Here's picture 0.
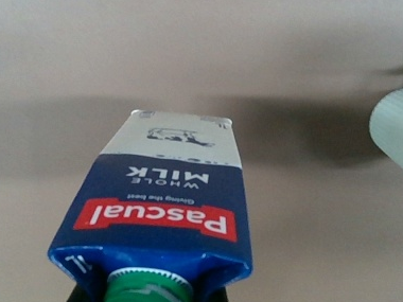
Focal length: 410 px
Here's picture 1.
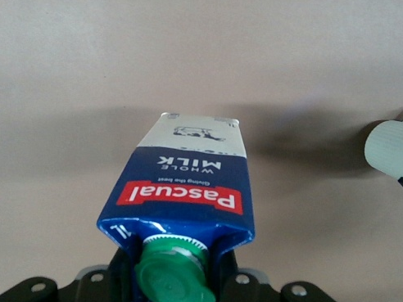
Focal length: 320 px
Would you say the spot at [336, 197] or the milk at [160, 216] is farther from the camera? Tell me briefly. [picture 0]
the spot at [336, 197]
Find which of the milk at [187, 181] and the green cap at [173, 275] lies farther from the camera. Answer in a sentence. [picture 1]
It would be the milk.
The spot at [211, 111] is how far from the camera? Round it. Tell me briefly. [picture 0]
Close to 46cm.
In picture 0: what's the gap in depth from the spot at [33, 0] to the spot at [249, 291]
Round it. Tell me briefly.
Estimated 13cm.
